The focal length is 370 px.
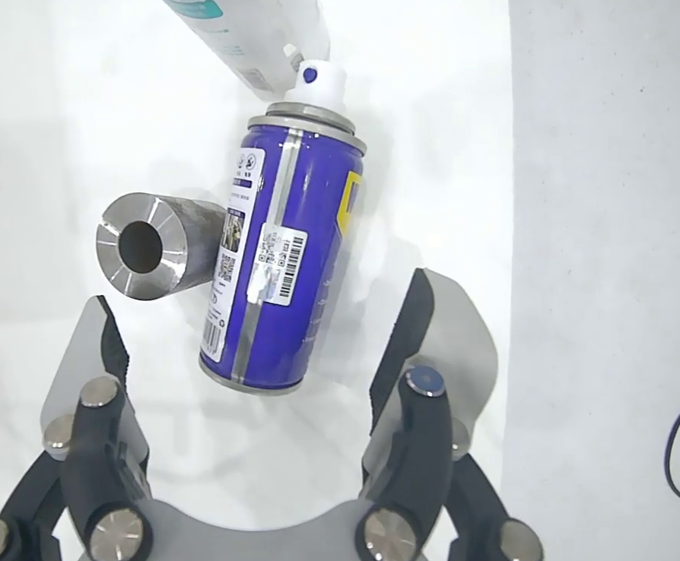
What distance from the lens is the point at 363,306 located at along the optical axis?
16.8 cm

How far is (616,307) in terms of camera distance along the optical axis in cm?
69.3

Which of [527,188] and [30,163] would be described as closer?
[30,163]

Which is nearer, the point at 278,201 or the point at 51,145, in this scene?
the point at 278,201

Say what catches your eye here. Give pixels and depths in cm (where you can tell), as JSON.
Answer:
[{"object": "blue spray can", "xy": [284, 249], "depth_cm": 12.0}, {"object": "short metal cylinder", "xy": [151, 246]}]

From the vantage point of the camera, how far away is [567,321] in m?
0.706

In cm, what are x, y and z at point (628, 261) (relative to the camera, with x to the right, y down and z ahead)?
(48.0, -3.1, 68.0)

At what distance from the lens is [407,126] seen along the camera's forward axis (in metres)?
0.152

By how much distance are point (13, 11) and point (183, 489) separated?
0.283 metres

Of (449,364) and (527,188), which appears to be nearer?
(449,364)

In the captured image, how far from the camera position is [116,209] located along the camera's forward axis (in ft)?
0.381

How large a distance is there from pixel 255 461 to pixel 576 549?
870 millimetres

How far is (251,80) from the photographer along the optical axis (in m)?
0.126

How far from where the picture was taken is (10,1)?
0.157 m

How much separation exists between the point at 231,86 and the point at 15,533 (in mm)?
166

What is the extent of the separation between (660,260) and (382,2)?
0.741m

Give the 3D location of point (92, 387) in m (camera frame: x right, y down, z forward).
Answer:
(-0.056, 0.025, 0.076)

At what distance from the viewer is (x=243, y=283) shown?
12.4 cm
